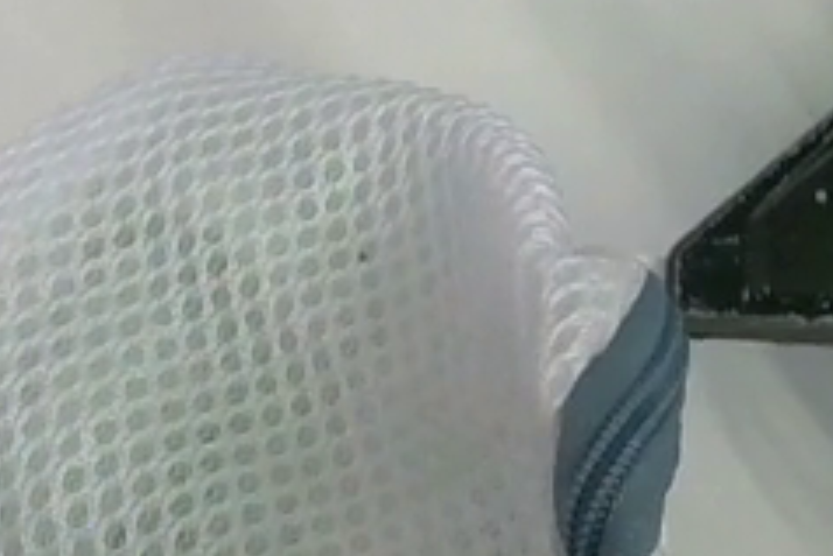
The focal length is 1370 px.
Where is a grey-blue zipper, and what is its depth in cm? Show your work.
Position in the image: (628, 403)
Opposite edges: (558, 464), (674, 473)
Size in pixels = sqrt((674 - 558)^2 + (473 - 464)^2) = 116 px
Physical size: about 1.1 cm
Distance = focal length * physical size / size in pixels = 1370 * 1.1 / 116 = 13.0 cm
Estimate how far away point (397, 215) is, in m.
0.17
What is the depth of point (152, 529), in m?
0.17
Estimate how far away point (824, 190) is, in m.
0.21
